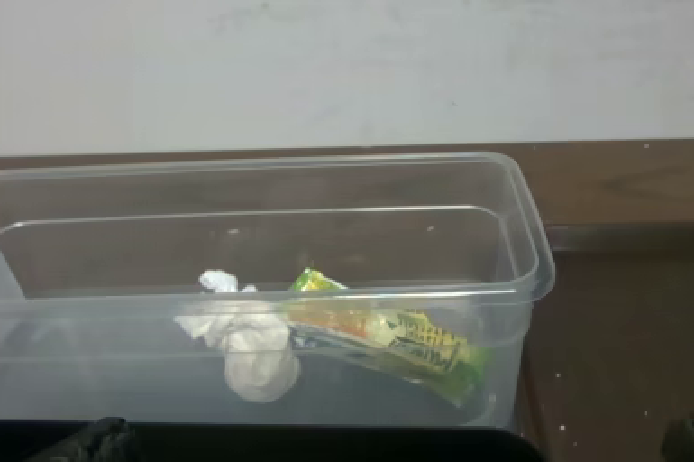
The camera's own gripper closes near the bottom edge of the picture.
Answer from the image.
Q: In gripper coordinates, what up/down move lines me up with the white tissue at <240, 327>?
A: 6.5 cm down
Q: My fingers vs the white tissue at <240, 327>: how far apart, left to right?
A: 6.4 cm to the left
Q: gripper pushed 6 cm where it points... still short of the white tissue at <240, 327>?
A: Yes
